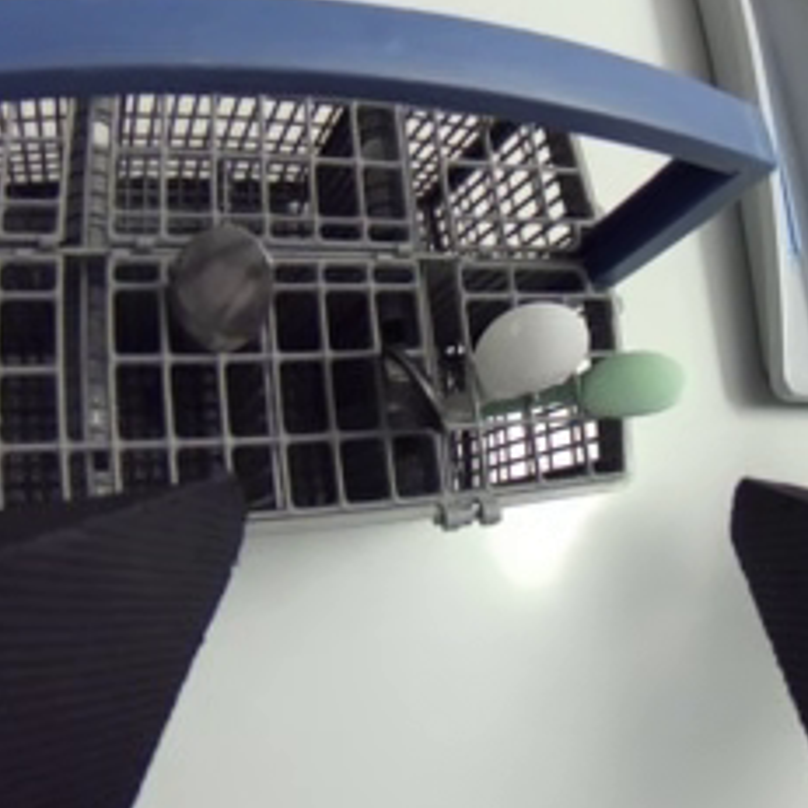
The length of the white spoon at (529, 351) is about 3.4 cm.
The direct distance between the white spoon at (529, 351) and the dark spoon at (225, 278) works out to 8.1 cm.
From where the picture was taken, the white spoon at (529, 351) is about 20.9 cm away.
